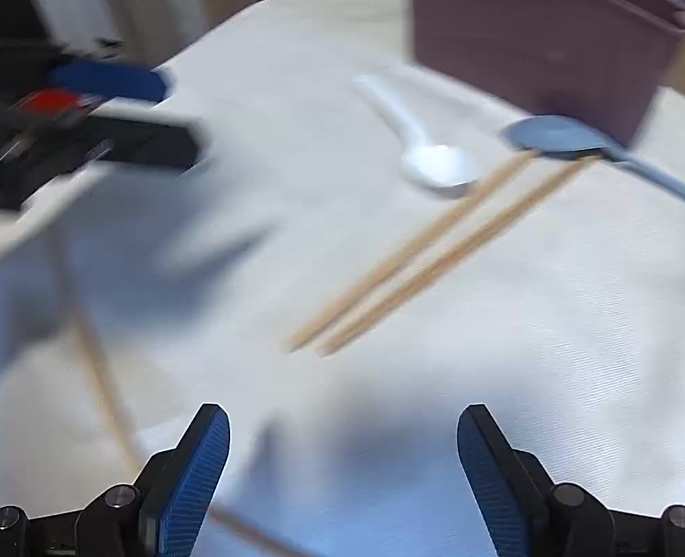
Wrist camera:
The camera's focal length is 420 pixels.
The surface at (29, 301) lies at roughly 21 centimeters from the camera.
The scene depth at the surface at (390, 371) is 17 centimeters.
Comparing the surface at (643, 463) and the surface at (154, 52), the smaller distance from the camera belongs to the surface at (643, 463).
Of the two, the surface at (514, 289) and the surface at (499, 140), the farther is the surface at (499, 140).
